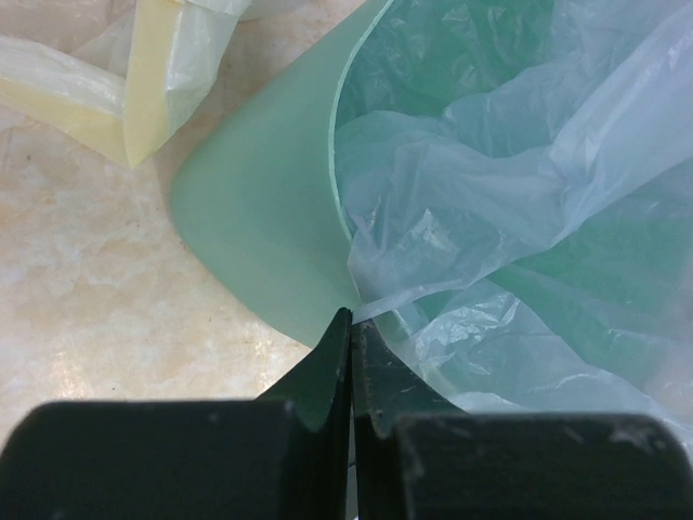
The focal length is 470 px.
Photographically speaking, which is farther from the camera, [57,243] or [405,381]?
[57,243]

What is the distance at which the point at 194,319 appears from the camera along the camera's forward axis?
0.367 m

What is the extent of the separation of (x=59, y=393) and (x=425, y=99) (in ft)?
1.024

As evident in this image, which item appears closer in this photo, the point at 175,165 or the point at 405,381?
the point at 405,381

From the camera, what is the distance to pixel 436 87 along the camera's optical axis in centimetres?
28.6

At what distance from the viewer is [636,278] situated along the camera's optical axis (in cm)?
23.7

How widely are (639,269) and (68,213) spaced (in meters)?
0.351

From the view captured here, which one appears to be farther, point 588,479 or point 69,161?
point 69,161

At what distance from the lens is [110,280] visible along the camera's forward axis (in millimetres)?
334

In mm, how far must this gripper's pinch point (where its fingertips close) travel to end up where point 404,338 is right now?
17

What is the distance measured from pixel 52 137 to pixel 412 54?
24.0cm

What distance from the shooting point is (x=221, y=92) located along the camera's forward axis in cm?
37.1

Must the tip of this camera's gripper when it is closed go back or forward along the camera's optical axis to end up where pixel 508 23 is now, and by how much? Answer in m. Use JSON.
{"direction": "forward", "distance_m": 0.110}

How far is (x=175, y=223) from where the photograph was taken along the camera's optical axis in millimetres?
346

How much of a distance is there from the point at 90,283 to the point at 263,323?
0.135m

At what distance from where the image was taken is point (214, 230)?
0.273 meters

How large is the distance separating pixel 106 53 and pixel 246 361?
25.0 centimetres

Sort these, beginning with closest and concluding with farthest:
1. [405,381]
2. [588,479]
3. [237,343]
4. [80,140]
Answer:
[588,479] → [405,381] → [80,140] → [237,343]

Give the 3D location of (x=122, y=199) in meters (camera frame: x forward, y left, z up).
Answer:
(0.336, 0.160, 0.043)

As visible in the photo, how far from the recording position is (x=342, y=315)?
0.450ft

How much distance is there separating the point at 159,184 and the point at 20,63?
11.4cm

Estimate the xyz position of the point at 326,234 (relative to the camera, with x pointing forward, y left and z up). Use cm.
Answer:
(15.9, 0.7, 0.9)

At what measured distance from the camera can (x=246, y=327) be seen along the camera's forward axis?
1.282 ft

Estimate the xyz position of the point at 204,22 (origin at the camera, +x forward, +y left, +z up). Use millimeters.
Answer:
(228, 70, 116)

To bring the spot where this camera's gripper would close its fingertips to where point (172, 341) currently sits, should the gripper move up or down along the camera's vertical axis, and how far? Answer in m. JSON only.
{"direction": "down", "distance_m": 0.043}

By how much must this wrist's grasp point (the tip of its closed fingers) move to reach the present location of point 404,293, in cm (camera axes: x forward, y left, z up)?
(-0.2, -1.6, 0.9)

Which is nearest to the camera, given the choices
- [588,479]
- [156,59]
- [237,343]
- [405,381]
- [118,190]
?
[588,479]
